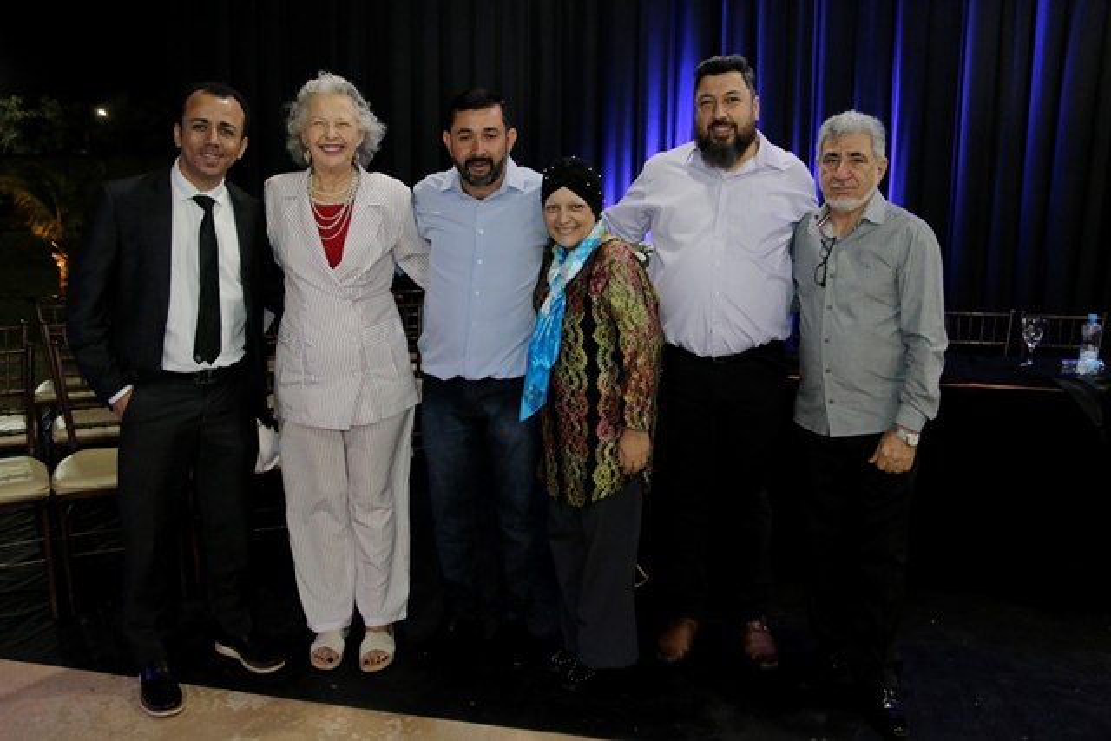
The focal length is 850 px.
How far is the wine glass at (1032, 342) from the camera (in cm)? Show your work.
Edge pixels: (1031, 314), (1030, 366)
Actual size: about 20.1 cm
Apparent size = sqrt((1031 - 1030)^2 + (366 - 314)^2) = 52 px
Distance = focal length * actual size / apparent size = 850 * 20.1 / 52 = 328.6 cm
